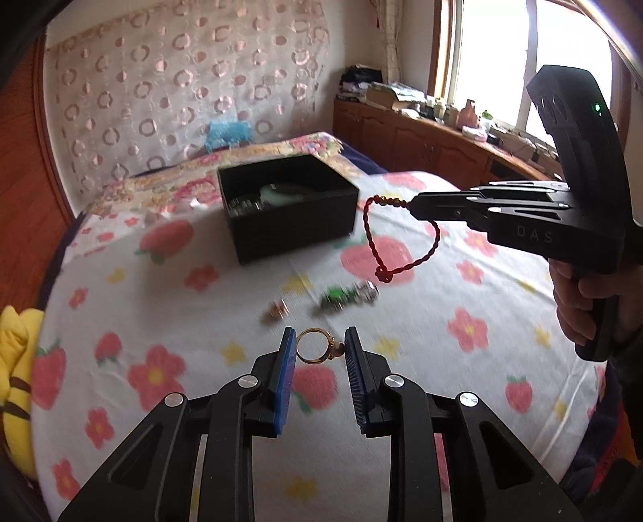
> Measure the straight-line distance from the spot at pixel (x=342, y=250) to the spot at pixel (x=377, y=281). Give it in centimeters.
5.1 centimeters
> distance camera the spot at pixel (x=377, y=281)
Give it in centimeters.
22.4 centimeters
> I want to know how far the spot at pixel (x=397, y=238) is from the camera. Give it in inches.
10.7 inches
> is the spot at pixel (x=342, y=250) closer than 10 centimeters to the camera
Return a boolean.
False
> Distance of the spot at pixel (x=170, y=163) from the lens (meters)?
1.573 meters
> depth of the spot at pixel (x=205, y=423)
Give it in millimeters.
63 millimeters
